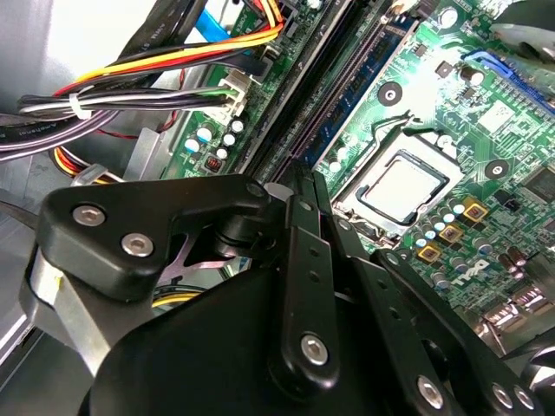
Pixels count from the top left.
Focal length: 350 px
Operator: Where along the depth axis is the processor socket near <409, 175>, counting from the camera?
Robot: approximately 0.186 meters
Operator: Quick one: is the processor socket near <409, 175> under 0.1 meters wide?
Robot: yes
